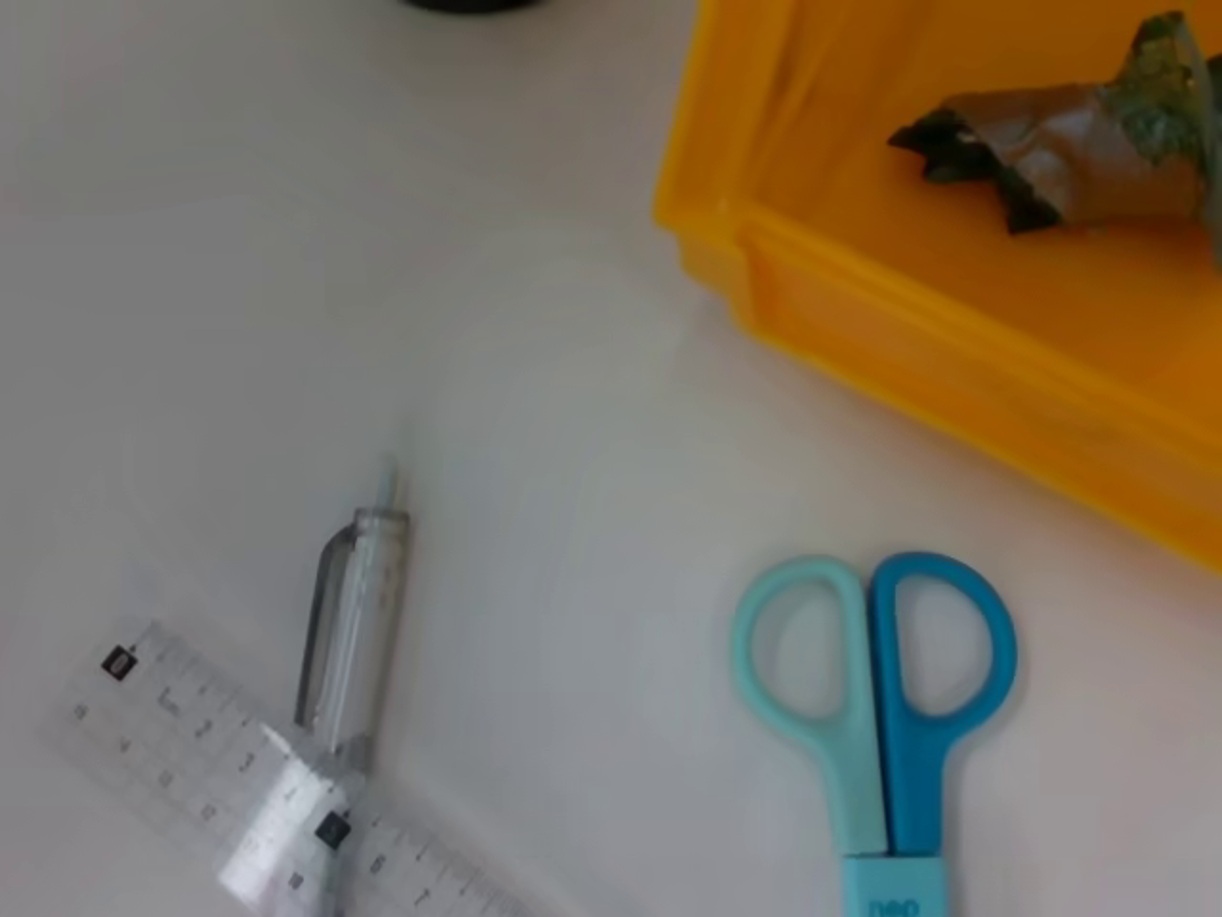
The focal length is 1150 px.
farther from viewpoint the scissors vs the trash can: scissors
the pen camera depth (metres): 0.22
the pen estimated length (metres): 0.05
